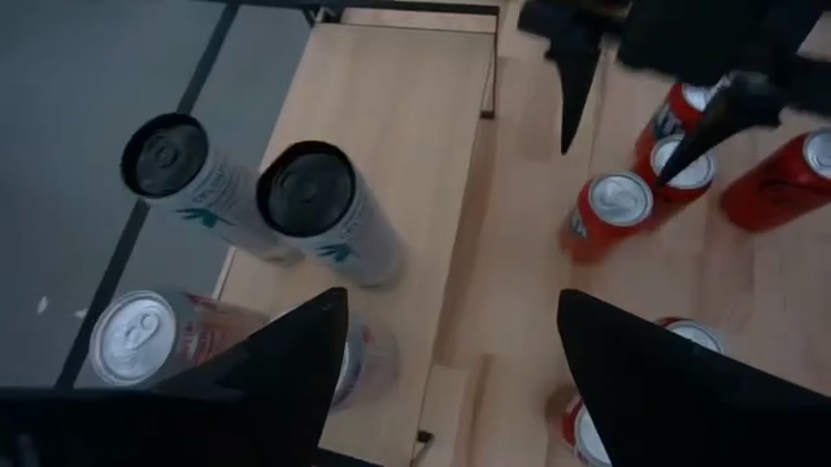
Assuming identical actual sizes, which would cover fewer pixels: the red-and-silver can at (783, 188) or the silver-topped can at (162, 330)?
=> the red-and-silver can
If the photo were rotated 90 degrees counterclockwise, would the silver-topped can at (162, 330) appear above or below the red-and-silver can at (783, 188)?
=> below
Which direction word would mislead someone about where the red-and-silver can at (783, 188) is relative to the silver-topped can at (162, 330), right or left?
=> left
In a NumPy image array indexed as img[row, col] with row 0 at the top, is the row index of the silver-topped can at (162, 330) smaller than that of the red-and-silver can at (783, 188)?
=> no
